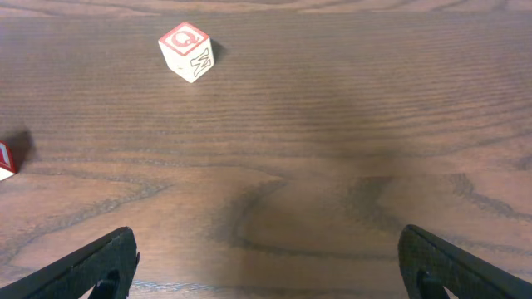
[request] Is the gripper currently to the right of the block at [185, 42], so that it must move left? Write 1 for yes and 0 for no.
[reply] 1
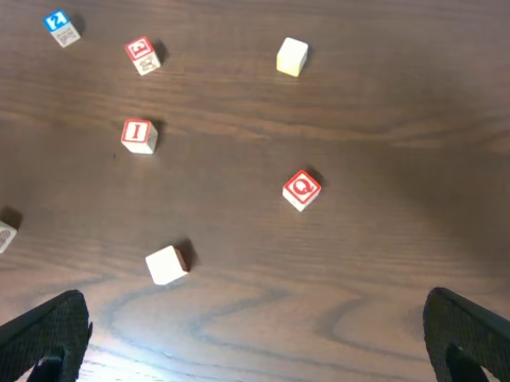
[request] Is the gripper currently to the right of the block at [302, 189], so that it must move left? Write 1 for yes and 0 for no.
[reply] 0
